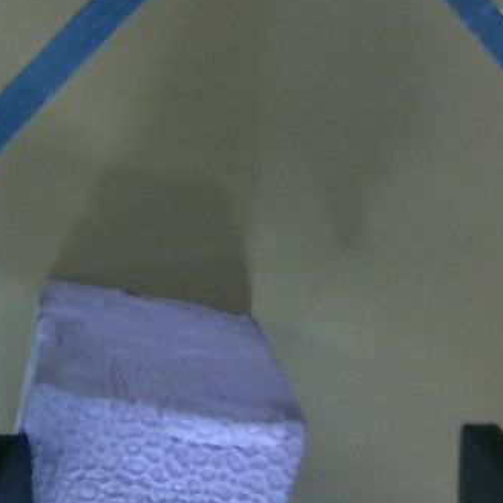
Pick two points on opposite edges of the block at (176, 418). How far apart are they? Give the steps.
Actual size ≈ 5.6 cm
Edges: (19, 418), (301, 418)
Size in the image = 301 − 19 = 282 px
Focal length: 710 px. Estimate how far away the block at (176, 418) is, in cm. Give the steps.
Depth = focal length × actual size ÷ size in the image = 710 × 5.6 ÷ 282 = 14.1 cm
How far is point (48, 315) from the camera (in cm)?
17.0
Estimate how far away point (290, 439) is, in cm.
14.1
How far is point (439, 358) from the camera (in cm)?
20.8
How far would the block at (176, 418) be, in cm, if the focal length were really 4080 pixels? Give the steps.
Depth = focal length × actual size ÷ size in the image = 4080 × 5.6 ÷ 282 = 81.0 cm
